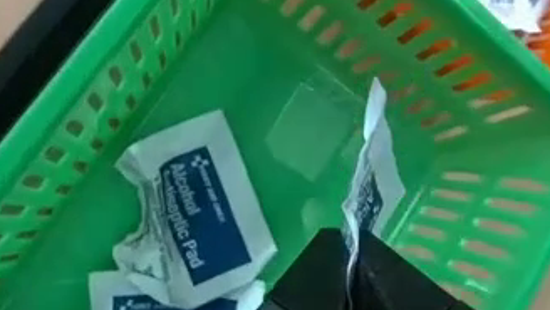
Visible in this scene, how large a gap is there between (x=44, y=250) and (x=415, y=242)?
10.5 cm

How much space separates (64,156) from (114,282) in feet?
0.136

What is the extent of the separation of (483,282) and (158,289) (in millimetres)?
85

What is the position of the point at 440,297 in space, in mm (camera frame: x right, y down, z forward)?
(23, 20, 75)

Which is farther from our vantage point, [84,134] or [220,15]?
[220,15]

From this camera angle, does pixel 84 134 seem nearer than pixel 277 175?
Yes

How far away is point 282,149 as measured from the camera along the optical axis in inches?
6.57

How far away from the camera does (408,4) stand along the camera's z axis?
13.1 centimetres

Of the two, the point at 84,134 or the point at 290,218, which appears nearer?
the point at 84,134

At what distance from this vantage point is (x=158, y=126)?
15.7 cm

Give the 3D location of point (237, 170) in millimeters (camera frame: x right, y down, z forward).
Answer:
(-11, 4, 157)

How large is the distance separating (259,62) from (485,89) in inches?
2.61

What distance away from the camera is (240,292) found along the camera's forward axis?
0.507 ft

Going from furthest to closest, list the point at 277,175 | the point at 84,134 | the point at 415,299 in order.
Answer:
the point at 277,175 > the point at 84,134 > the point at 415,299

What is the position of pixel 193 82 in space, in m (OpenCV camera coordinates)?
(-0.023, -0.021, 0.160)

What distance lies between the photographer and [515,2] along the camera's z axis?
0.168 metres

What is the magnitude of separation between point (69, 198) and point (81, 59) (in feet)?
0.181

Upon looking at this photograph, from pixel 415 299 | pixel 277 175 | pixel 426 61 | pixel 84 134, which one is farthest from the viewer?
pixel 277 175

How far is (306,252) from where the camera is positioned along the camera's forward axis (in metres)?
0.093

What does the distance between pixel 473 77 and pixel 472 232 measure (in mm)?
42

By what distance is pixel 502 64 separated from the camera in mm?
130

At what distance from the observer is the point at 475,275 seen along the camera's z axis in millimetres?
137

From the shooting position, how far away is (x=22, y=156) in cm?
10.0
